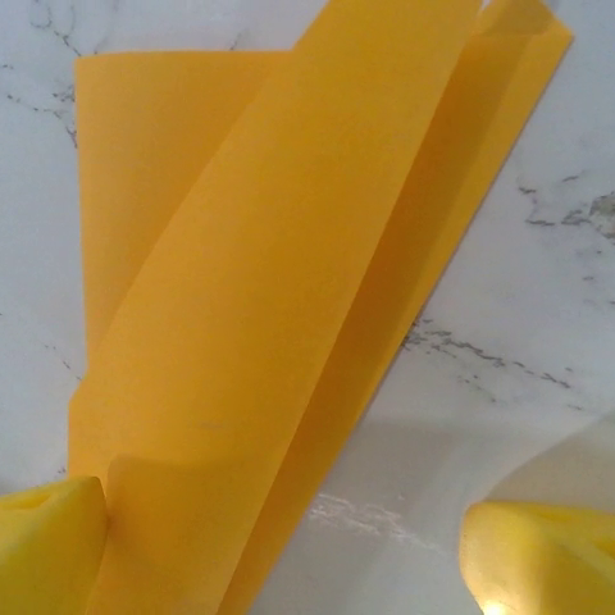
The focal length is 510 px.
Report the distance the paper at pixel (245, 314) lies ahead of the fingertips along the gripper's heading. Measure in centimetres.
0.9 centimetres more.
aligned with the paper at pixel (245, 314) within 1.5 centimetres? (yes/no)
no
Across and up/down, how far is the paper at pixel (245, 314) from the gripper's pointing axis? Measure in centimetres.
Shift 0.9 centimetres to the left and 3.5 centimetres up.
